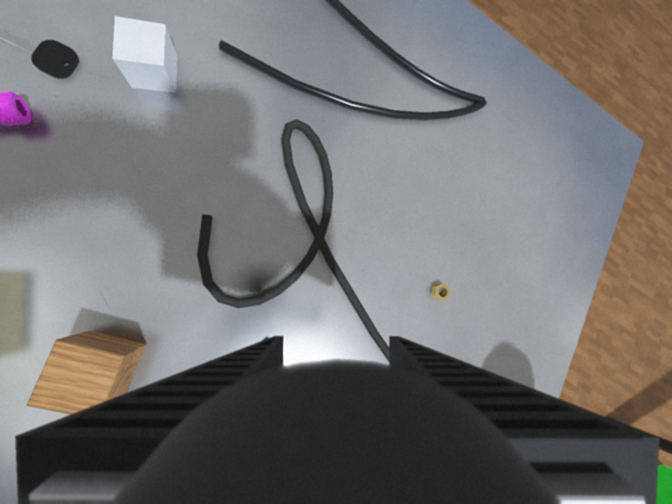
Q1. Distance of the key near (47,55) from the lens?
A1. 202 millimeters

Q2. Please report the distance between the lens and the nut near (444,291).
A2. 253 millimeters

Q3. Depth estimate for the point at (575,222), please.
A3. 297 millimeters

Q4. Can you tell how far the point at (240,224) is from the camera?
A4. 223 millimeters

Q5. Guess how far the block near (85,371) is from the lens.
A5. 163 millimeters

